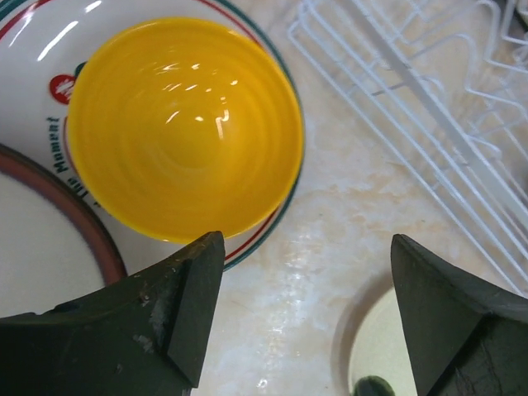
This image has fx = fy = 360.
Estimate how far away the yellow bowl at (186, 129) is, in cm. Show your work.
True size ≈ 12.6 cm
Edge pixels: (68, 130), (302, 130)
Apparent size = 302 − 68 = 234 px
Distance = focal length × true size / apparent size = 360 × 12.6 / 234 = 19.4 cm
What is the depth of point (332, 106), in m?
0.292
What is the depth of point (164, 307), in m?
0.088
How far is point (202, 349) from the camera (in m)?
0.122
